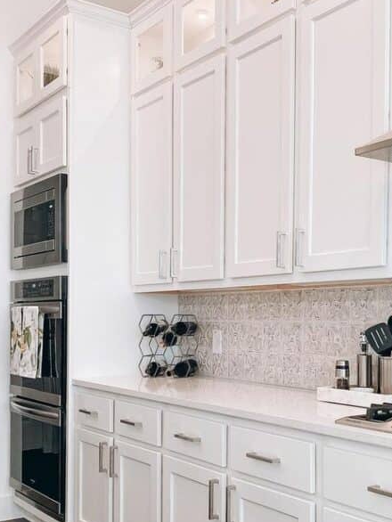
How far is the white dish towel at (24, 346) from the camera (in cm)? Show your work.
Edge pixels: (27, 305), (25, 378)
Real size ≈ 37.9 cm
Apparent size = √((27 − 25)² + (378 − 305)²) = 73 px
Focal length ≈ 710 px
Distance from the camera = focal length × real size ÷ apparent size = 710 × 37.9 ÷ 73 = 368.6 cm
